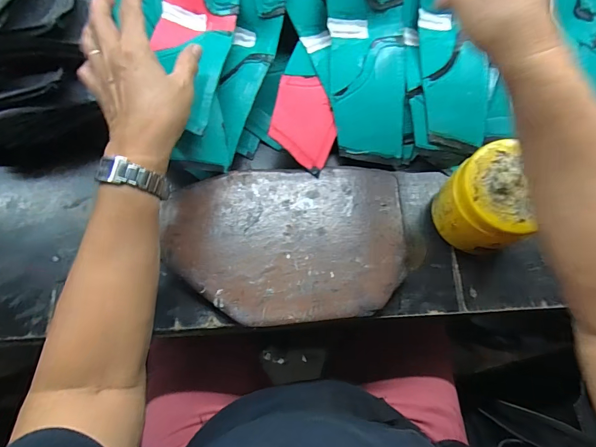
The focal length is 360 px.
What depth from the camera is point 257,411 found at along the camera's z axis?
38.2 cm

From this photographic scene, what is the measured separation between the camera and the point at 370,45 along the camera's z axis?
0.424m

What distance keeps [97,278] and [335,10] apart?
1.225ft

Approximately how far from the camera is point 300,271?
378 mm

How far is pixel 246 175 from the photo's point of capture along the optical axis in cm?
41.3

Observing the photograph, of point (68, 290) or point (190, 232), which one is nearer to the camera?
point (68, 290)

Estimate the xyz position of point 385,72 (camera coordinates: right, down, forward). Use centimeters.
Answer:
(9.9, -17.2, 41.9)

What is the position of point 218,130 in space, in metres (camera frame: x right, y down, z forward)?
(-0.089, -0.104, 0.404)

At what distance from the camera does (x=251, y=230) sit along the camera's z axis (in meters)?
0.393

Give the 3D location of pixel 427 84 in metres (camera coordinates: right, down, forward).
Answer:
(0.146, -0.157, 0.417)

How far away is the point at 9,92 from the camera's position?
36.4 cm

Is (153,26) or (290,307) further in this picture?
(153,26)

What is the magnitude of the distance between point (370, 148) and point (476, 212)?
5.80 inches

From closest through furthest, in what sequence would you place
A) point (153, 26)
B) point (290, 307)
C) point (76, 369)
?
point (76, 369) → point (290, 307) → point (153, 26)

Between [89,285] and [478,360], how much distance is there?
801mm

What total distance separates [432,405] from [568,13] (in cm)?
52.3

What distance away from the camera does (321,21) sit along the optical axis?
0.422 m

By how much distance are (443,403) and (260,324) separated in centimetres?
27.9

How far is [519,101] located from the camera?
0.270 metres

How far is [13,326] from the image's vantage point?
14.76 inches

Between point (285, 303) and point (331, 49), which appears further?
point (331, 49)

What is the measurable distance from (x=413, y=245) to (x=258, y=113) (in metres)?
0.244

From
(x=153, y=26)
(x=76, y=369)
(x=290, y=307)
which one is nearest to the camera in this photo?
(x=76, y=369)
